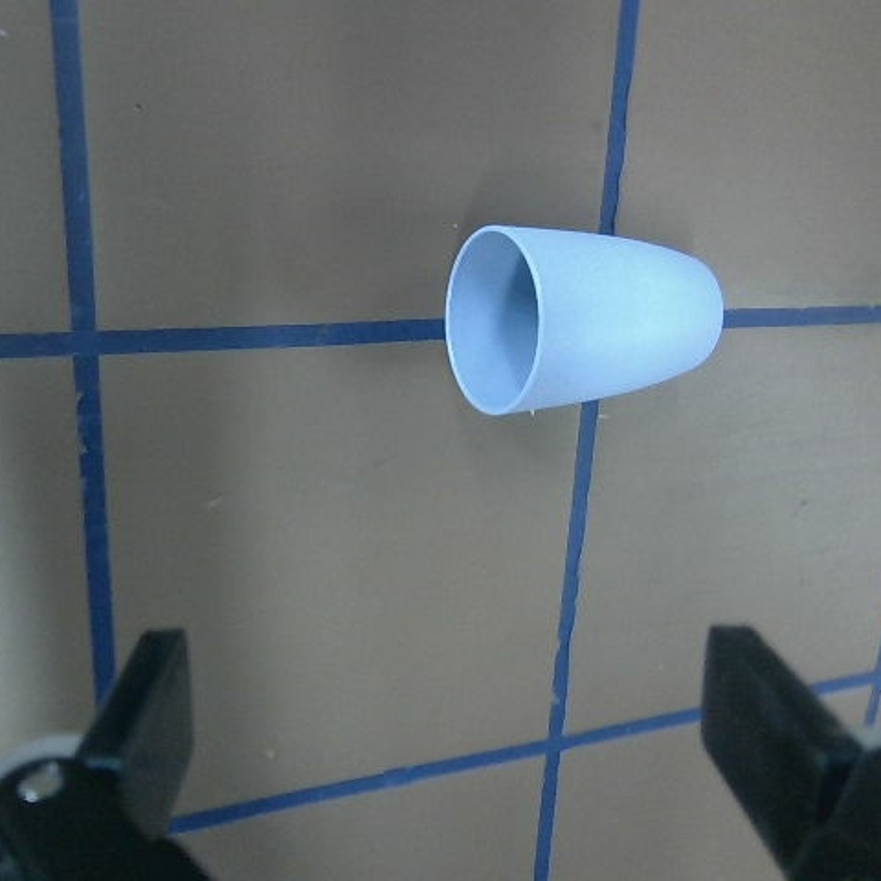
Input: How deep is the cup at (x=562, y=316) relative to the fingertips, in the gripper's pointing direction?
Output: 190 millimetres
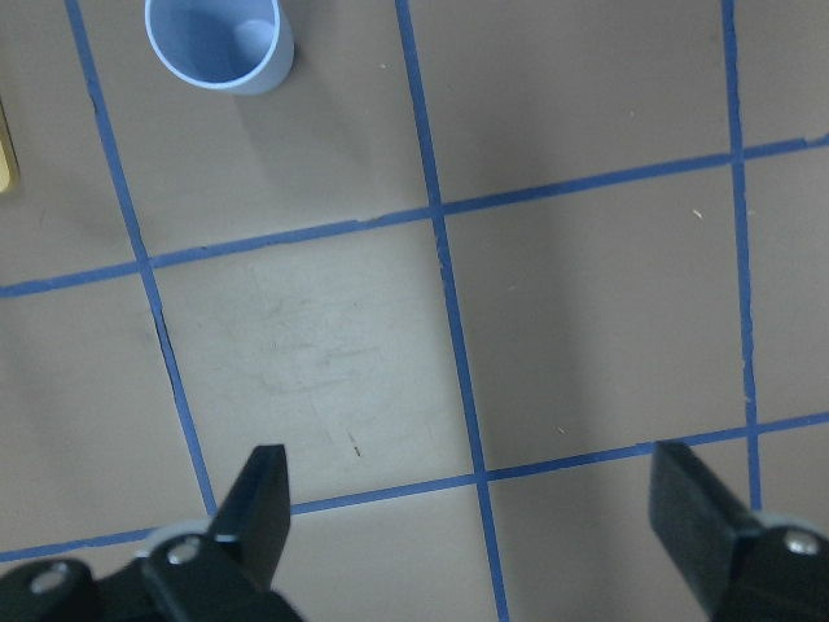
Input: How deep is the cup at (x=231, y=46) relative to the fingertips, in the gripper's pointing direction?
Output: 334 millimetres
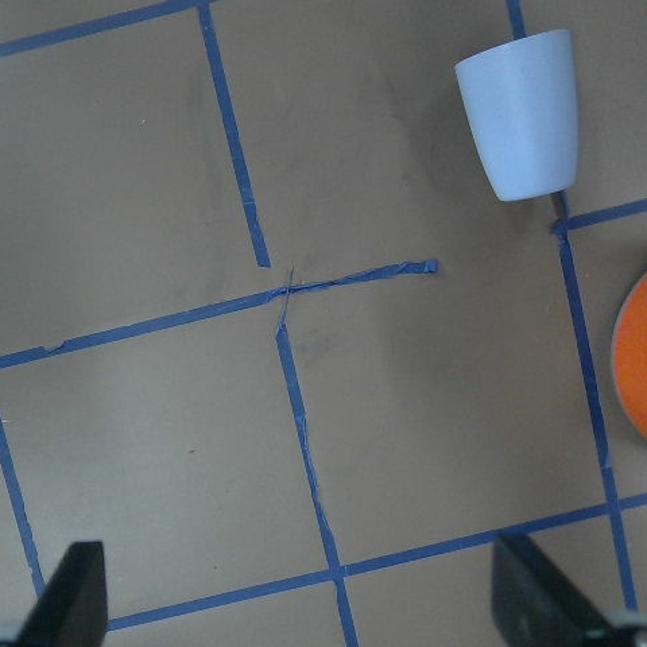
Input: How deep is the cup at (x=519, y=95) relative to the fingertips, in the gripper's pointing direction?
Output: 286 millimetres
